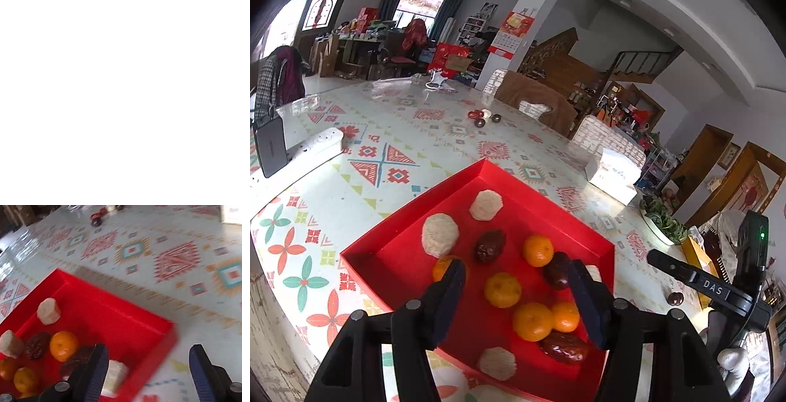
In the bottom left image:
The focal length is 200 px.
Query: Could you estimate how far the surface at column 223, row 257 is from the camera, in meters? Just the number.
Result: 0.265
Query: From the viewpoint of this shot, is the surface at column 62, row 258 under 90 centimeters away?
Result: yes
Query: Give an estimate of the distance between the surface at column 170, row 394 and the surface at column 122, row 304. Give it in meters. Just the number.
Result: 0.113
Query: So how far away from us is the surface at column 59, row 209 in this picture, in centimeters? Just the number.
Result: 78.5
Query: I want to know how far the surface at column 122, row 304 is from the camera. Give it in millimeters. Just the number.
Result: 230
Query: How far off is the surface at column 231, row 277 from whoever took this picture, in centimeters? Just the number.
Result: 23.6
